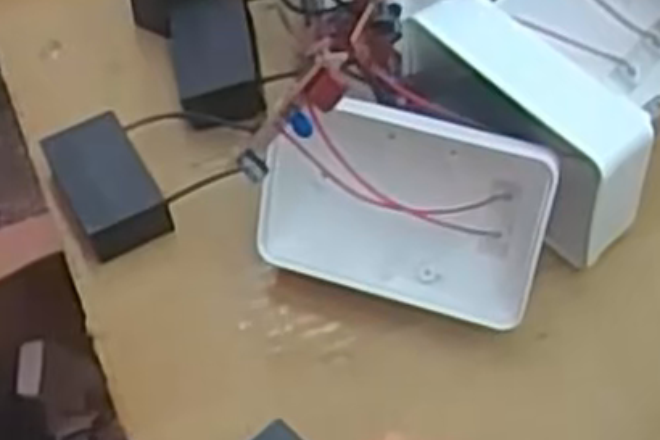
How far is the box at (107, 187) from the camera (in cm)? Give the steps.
Endpoints: (75, 124), (137, 249)
Physical span ≈ 4.8 cm
Apparent span = √((137 − 75)² + (249 − 124)²) = 140 px
Focal length ≈ 1150 px
Depth = focal length × physical span ÷ apparent span = 1150 × 4.8 ÷ 140 = 39.4 cm
